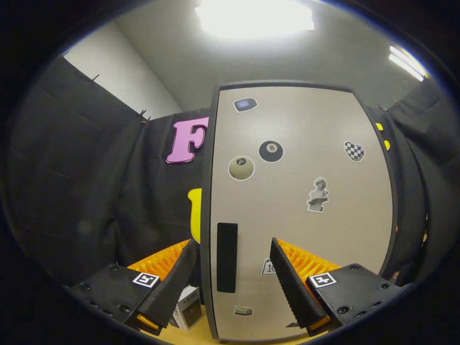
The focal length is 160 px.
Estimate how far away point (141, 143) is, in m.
0.859
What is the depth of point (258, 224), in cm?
20.5
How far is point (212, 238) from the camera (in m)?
0.206
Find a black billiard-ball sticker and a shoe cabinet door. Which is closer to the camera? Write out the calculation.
Black billiard-ball sticker: pixel (270, 152), depth ≈ 23.3 cm
Shoe cabinet door: pixel (300, 210), depth ≈ 20.1 cm
Comparison: 20.1 < 23.3
Closer to the camera: shoe cabinet door
